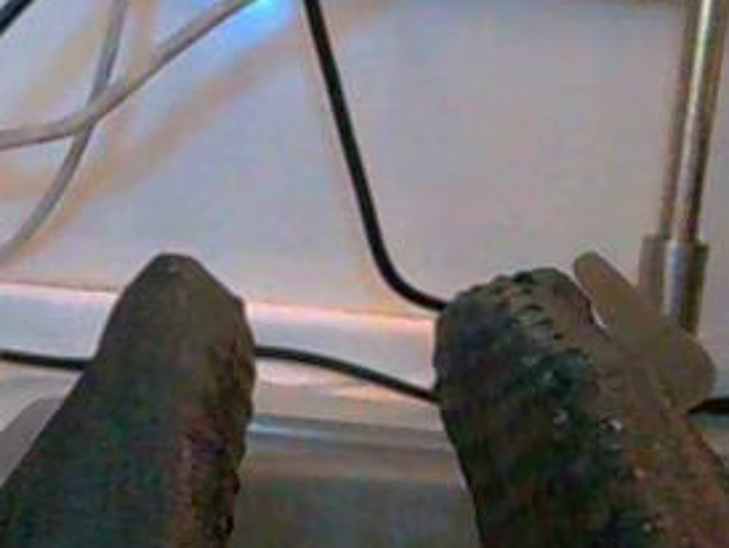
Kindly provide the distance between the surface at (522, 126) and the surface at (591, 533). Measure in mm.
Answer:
approx 441 mm
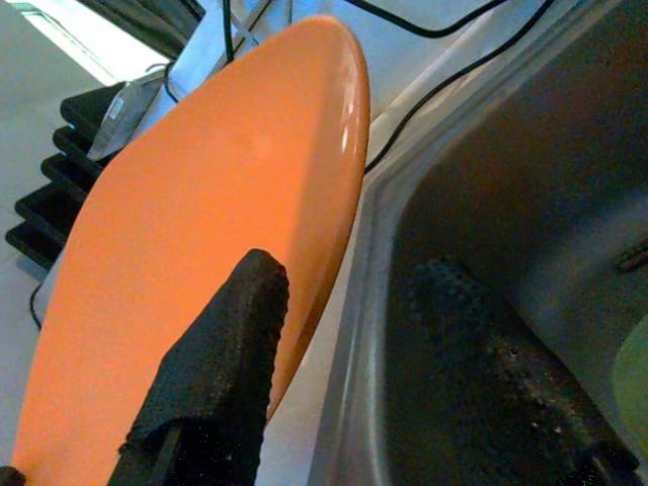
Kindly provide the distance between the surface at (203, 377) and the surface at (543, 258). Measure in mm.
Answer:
approx 362 mm
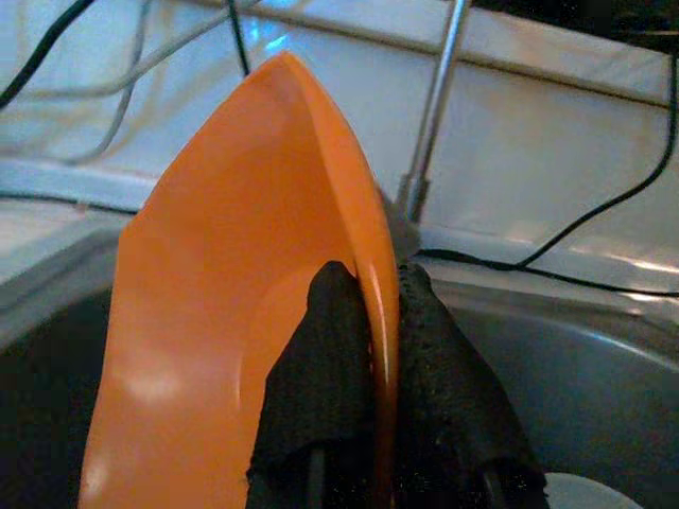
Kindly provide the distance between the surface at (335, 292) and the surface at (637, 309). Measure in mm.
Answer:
approx 468 mm
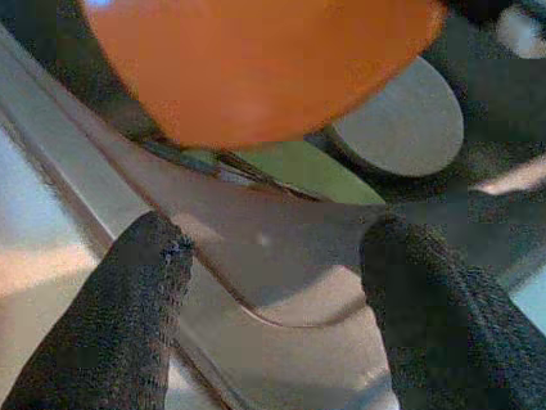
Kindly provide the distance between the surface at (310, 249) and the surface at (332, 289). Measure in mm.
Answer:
approx 17 mm
